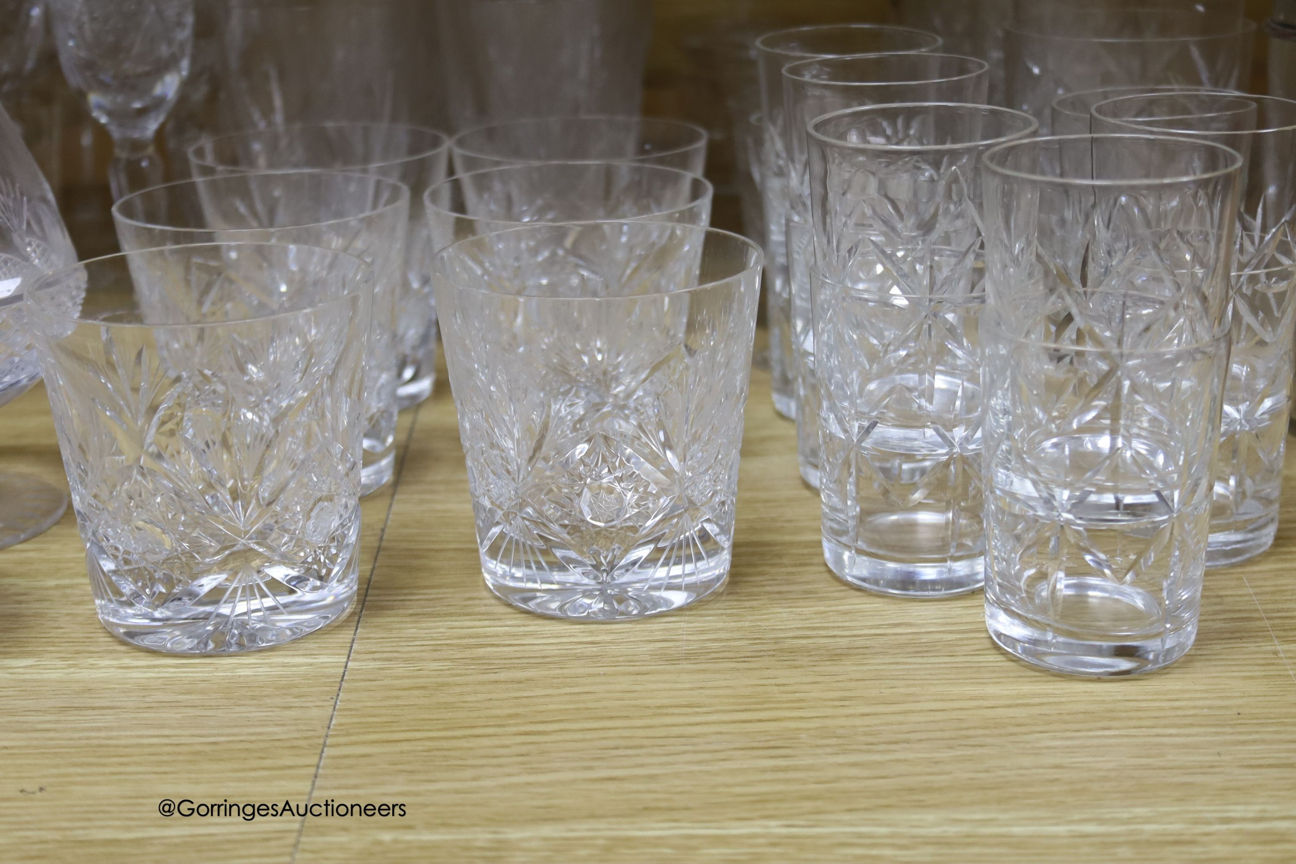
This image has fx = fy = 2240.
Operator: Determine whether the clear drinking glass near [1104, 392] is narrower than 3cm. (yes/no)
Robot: No.
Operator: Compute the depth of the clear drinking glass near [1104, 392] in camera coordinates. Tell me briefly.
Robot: Its depth is about 54.9cm.
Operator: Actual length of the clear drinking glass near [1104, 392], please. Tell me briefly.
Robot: It's about 13.2cm long.
